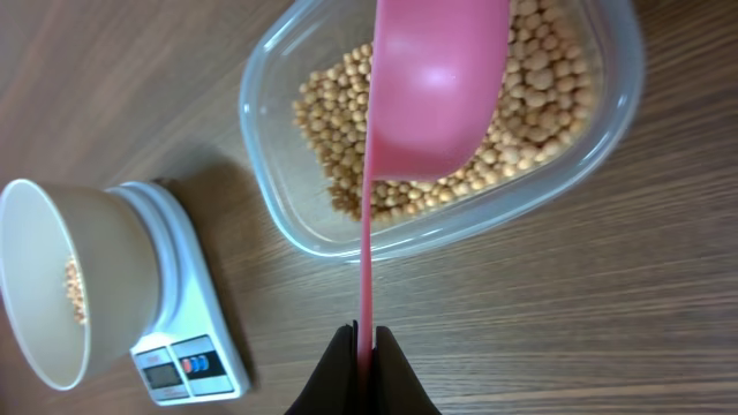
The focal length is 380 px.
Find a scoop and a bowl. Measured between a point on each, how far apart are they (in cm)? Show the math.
Scoop: at (439, 36), depth ≈ 9.1 cm
Bowl: at (65, 223), depth ≈ 24.9 cm
Offset across the image ≈ 22.6 cm
Depth offset = 24.9 − 9.1 = 15.8 cm
Total distance = √(offset across the image² + depth offset²) = √(22.6² + 15.8²) = 27.6 cm
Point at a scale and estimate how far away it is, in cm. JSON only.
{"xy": [186, 356], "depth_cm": 34.2}
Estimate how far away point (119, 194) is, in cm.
32.3
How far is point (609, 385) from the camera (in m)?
0.183
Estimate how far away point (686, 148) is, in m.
0.158
